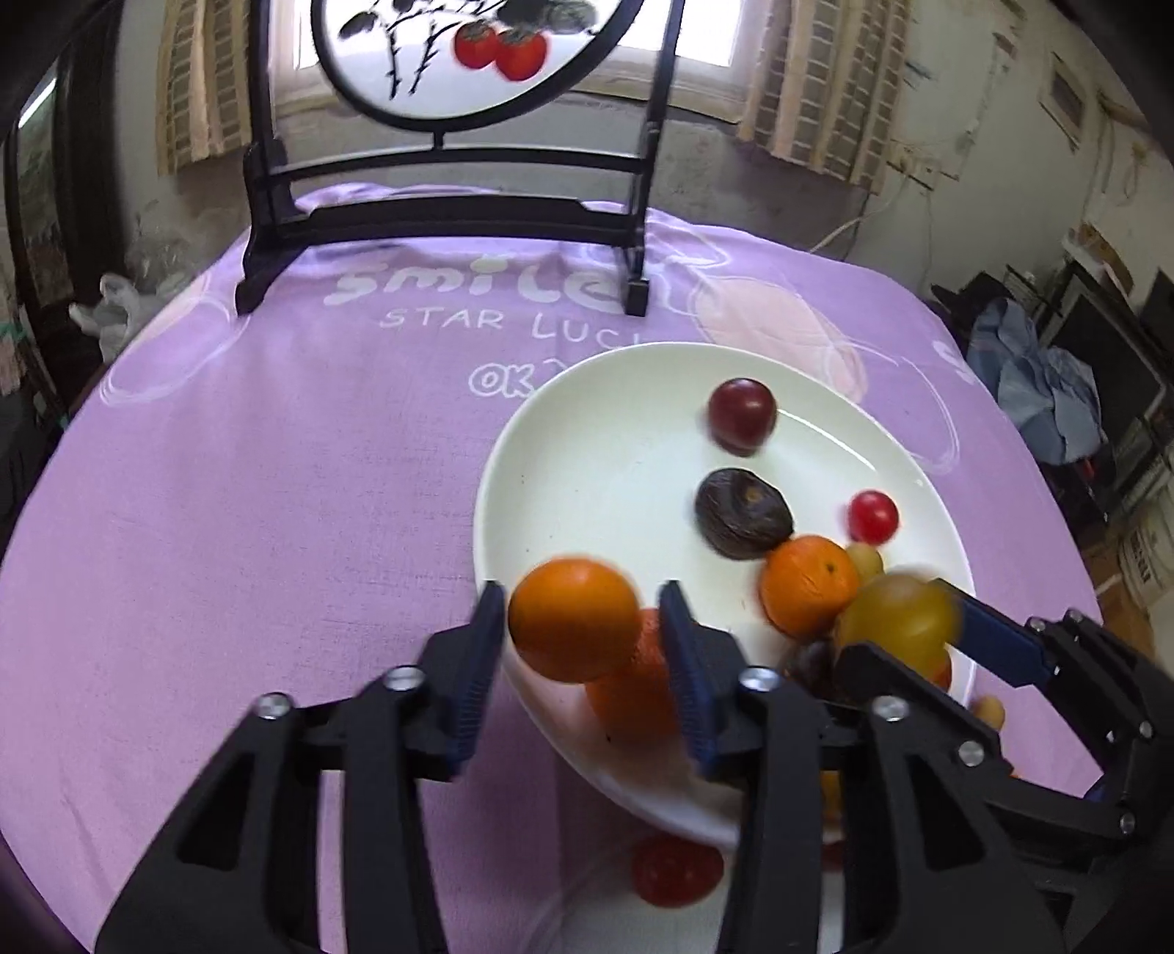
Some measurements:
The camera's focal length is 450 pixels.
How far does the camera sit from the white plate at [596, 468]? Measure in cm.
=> 21.6 cm.
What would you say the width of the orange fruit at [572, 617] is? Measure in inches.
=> 1.3 in.
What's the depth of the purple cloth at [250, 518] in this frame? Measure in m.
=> 0.179 m.
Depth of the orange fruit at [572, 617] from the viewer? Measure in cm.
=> 10.5 cm.
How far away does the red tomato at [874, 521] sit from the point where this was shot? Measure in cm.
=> 19.7 cm.
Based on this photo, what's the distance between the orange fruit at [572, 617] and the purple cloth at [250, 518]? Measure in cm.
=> 17.8 cm.
